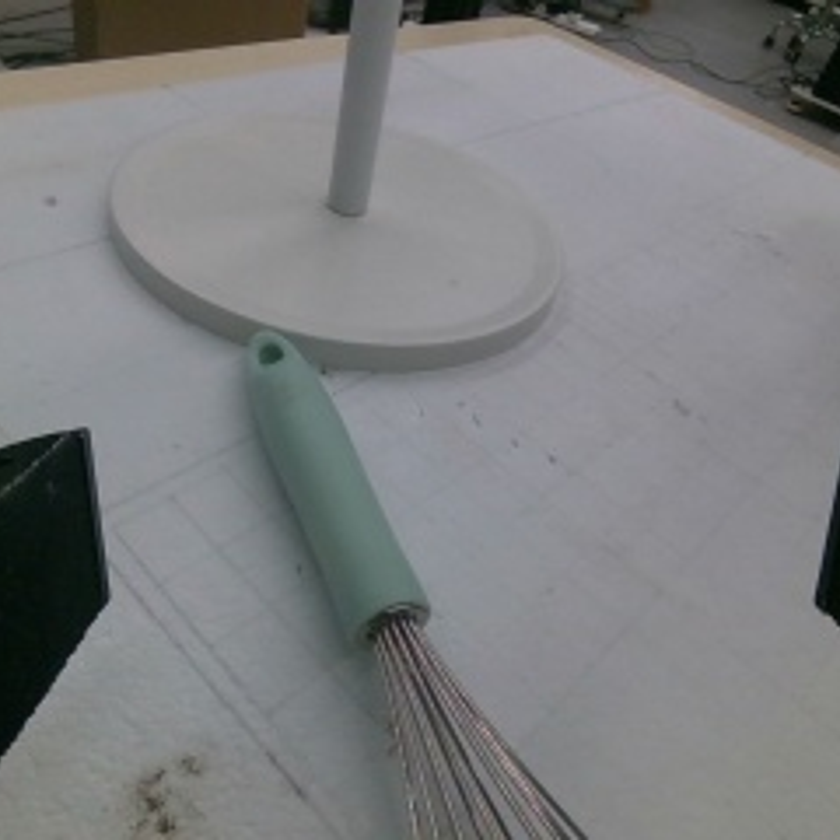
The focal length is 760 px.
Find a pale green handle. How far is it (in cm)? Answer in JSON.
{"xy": [372, 582], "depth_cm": 18.9}
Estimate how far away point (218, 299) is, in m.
0.283
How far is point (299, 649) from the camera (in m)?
0.198
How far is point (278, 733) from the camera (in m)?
0.181
